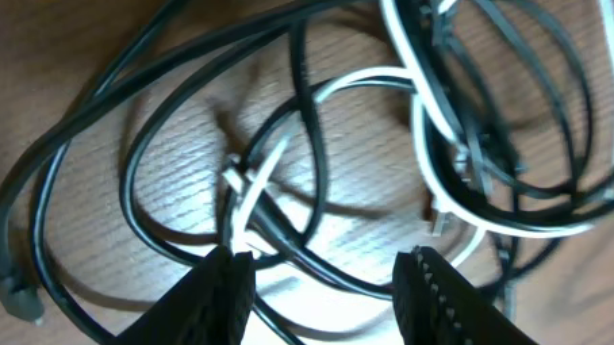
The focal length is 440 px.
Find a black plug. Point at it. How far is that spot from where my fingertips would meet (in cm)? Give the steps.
Where the fingertips would meet: pixel (320, 272), depth ≈ 9.5 cm
Black plug: pixel (16, 292), depth ≈ 14.8 cm
Forward = object depth - fingertip depth = 14.8 - 9.5 = 5.3 cm
Right of the fingertips ≈ -10.4 cm
Down from the fingertips ≈ 2.6 cm
Total distance = √(forward² + right² + down²) = √(5.3² + (-10.4)² + 2.6²) = 12.0 cm
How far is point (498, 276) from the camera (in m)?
0.214
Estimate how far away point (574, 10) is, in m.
0.195
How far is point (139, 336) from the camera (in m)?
0.060
